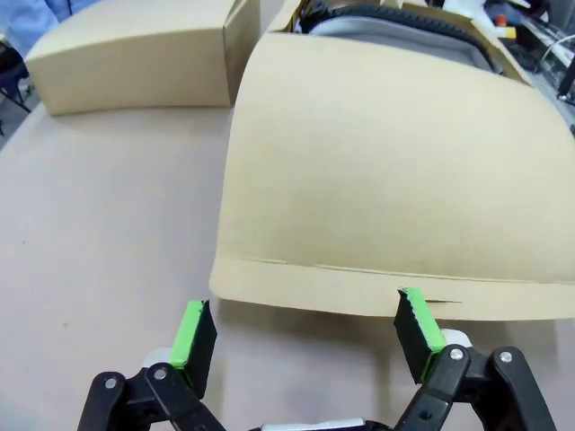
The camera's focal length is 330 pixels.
Tell me how far into the scene the point at (519, 200) sits, measured from the camera. A rough figure will do. Answer in a sentence. Answer: The depth is 6 in.
Give me the depth of the point at (98, 243). A rough figure will do. Tell me briefly. Answer: Estimated at 8 in.
Of the two, the point at (148, 88) and the point at (293, 352), which is closest to the camera? Tell me briefly. Answer: the point at (293, 352)
So how far away from us is the point at (235, 67) in this picture? A rough figure will do. Answer in a sentence. Answer: It's 12 in away.
Work out how far the point at (59, 153) is from the camera's viewpoint. A rough figure will do. Tell me briefly. Answer: About 11 in.
Checking: how far is the point at (235, 382) from my camera right now? A rough figure will do. Tell me briefly. Answer: About 7 in from the camera.
